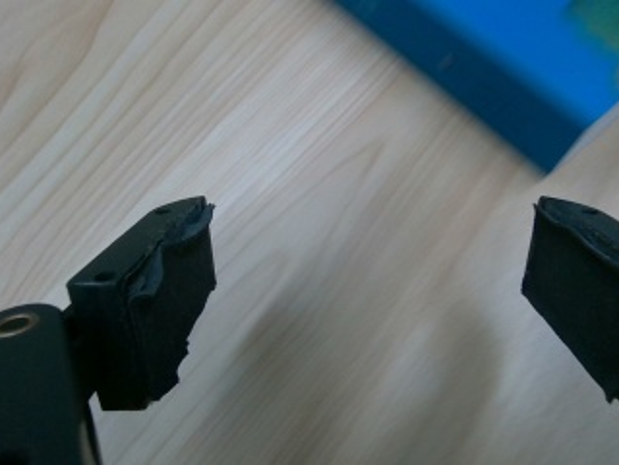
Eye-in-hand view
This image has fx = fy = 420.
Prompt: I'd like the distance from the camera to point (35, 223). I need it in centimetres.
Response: 13.7 centimetres

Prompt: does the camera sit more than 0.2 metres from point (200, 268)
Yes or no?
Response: no

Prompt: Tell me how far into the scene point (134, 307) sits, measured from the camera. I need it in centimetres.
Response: 7.1 centimetres

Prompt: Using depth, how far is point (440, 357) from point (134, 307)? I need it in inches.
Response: 3.1 inches

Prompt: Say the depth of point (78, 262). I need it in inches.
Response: 5.1 inches

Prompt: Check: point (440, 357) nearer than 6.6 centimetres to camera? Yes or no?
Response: no

